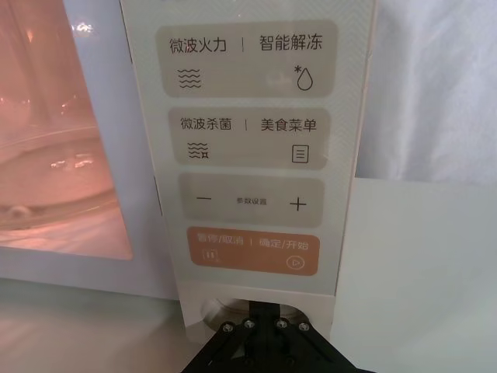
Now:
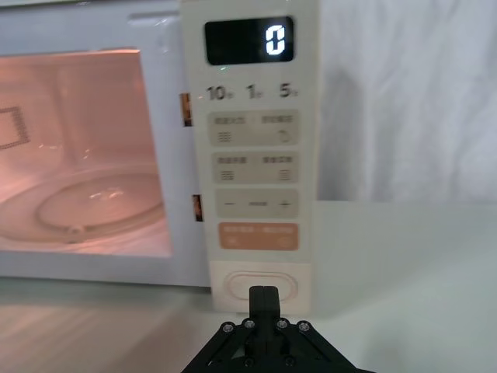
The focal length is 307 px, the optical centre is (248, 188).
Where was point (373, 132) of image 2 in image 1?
[415, 92]
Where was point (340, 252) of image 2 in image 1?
[369, 253]
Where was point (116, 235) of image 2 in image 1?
[70, 221]
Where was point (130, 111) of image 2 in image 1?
hidden
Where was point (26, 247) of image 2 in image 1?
out of view
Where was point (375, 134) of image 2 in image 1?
[418, 94]
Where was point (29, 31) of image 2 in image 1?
out of view
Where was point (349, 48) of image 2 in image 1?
out of view
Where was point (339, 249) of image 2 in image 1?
[368, 247]
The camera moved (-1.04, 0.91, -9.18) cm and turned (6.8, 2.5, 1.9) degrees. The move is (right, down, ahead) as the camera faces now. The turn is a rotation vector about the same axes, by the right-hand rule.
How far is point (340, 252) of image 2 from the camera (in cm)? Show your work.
Match in image 1: (369, 253)
Lens distortion: small
Without the rotation = (369, 253) rotated by (-6.8, -2.5, -1.9) degrees = (360, 287)
Shift in y = 287 - 252 = 35 px
Pixels from centre = 287 - 188 = 99 px
Depth = (focal length × move down - pixels from centre × move ahead) / shift = (307 × 0.91 - 99 × (-9.18)) / 35 = (279.37 - (-908.82)) / 35 = 1188.19 / 35 = 33.9 cm
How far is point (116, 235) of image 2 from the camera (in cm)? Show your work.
Match in image 1: (70, 221)
Lens distortion: small
Without the rotation = (70, 221) rotated by (-6.8, -2.5, -1.9) degrees = (49, 266)
Shift in x = 49 - 116 = -67 px
Pixels from centre = 49 - 248 = -199 px
Depth = (focal length × move right - pixels from centre × move ahead) / shift = (307 × (-1.04) - (-199) × (-9.18)) / (-67) = (-319.28 - 1826.82) / (-67) = -2146.1 / (-67) = 32.0 cm
